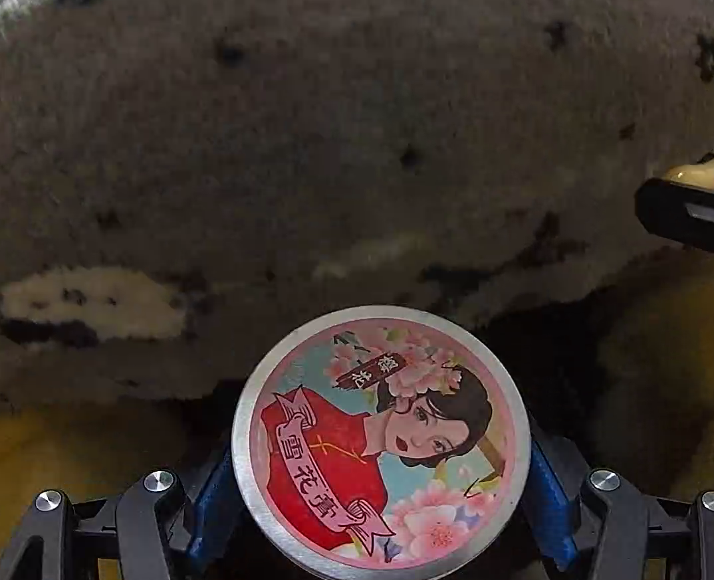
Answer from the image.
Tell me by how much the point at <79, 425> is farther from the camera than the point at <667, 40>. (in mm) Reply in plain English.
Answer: Roughly 129 millimeters.
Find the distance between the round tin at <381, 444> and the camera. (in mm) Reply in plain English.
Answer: I'd say 82 millimeters.
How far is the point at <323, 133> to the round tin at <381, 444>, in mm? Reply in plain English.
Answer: They're about 85 millimeters apart.
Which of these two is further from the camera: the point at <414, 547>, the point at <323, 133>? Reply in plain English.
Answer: It's the point at <323, 133>.
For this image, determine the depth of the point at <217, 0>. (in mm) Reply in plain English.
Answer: Estimated at 85 millimeters.
